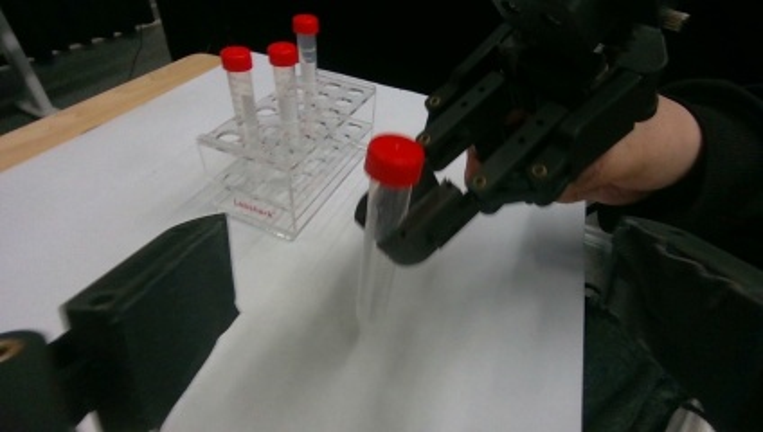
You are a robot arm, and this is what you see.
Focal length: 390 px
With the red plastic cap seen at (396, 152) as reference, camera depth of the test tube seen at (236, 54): farther.
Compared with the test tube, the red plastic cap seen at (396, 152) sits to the right in the photo.
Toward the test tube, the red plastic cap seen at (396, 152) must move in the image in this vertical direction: up.
